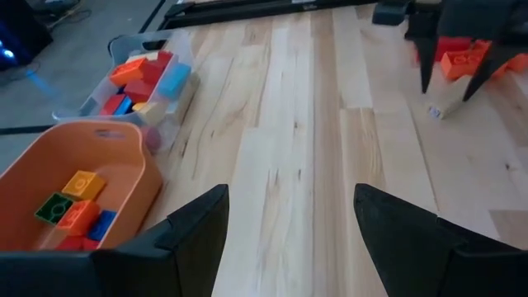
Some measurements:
Prompt: left or right of the gripper, the small orange-red block located at 81,214?
Response: The answer is left.

Prompt: If you want to line up with the brick located at 85,185, is it a left or a right move?
Response: For the brick located at 85,185, it's left.

Prompt: How far should the fingers shift up or down, in the wrist frame, to be in line with the small orange-red block located at 81,214? In cm, please.
Response: A correction of 10.0 cm down.

Prompt: Still short of the small orange-red block located at 81,214 after the jaws advance 20 cm straight ahead?
Response: No.

Prompt: how much further forward from the gripper tips to the brick located at 85,185
In cm, please.
Response: The brick located at 85,185: 19.7 cm.

